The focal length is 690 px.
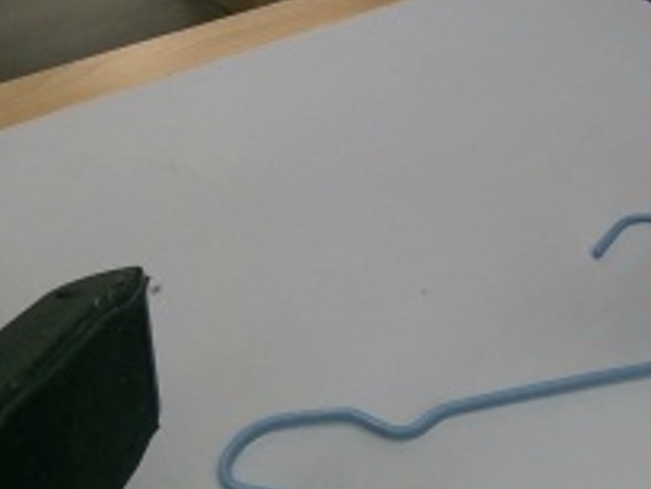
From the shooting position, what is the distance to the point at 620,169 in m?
0.395

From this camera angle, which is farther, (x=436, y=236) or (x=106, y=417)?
(x=436, y=236)

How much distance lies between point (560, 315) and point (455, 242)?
0.219 ft

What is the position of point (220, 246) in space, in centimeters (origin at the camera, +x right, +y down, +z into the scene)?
(-5.1, 0.1, 35.0)

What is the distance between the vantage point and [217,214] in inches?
14.49

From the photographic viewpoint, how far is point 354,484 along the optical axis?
25.3cm

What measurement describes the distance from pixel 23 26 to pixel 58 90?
1496 millimetres

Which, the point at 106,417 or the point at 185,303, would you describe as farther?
the point at 185,303

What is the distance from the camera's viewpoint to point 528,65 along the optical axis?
48.9cm

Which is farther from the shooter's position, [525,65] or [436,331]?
[525,65]

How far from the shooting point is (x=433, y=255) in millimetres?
343

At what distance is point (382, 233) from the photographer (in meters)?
0.357

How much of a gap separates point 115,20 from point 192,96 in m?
1.526

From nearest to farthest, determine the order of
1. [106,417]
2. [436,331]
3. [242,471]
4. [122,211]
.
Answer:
[106,417] → [242,471] → [436,331] → [122,211]

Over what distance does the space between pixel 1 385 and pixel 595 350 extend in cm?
27.6

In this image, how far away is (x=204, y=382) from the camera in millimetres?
289

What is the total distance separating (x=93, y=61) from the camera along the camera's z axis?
528 millimetres

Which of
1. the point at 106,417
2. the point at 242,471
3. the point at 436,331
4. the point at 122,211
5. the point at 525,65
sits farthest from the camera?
the point at 525,65

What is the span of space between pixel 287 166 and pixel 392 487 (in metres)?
0.205

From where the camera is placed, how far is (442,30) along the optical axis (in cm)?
53.2

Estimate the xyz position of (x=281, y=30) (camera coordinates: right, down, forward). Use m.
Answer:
(-0.034, -0.172, 0.562)

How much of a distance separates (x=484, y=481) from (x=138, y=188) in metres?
0.240

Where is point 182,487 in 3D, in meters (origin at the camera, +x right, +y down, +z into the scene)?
(-0.051, 0.088, 0.254)
